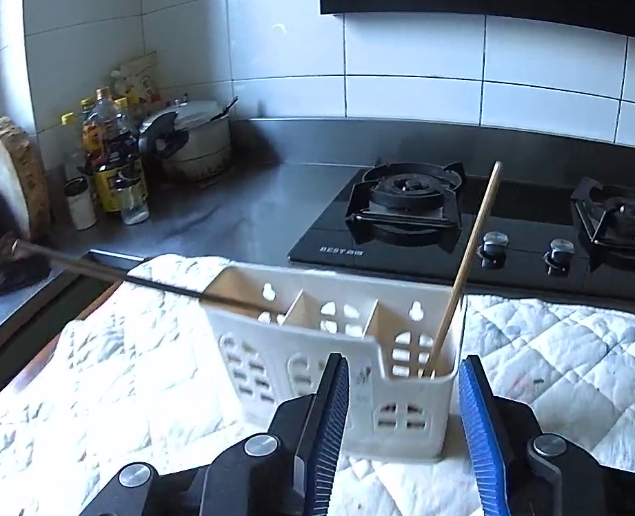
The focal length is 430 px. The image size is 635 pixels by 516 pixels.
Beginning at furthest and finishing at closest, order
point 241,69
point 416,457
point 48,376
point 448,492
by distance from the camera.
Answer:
point 241,69
point 48,376
point 416,457
point 448,492

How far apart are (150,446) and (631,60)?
108.7 cm

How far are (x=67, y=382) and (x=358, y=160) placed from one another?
0.819 m

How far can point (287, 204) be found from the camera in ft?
2.859

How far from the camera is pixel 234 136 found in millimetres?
1126

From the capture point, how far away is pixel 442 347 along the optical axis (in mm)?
296

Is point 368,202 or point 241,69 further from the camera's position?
point 241,69

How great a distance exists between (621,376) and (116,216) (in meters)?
1.000

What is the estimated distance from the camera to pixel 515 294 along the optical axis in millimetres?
542

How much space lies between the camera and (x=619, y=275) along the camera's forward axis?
0.539 metres

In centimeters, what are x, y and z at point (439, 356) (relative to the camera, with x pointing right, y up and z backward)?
(8.8, -7.3, -29.7)

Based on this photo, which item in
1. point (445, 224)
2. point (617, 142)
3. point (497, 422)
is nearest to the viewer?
point (497, 422)

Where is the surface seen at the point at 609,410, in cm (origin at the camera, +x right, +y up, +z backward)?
(27.5, -15.1, -32.0)

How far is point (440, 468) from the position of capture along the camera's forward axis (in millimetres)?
313

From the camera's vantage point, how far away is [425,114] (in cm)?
93.8

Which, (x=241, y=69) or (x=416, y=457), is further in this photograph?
(x=241, y=69)

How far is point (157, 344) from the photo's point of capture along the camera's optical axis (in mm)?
493

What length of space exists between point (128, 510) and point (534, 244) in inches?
27.89

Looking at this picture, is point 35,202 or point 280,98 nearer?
point 35,202

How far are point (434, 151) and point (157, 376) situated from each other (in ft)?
2.556

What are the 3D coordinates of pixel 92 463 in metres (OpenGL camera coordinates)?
(-0.233, -0.197, -0.342)

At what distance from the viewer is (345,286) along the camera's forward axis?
1.069 ft

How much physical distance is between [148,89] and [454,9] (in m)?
0.890
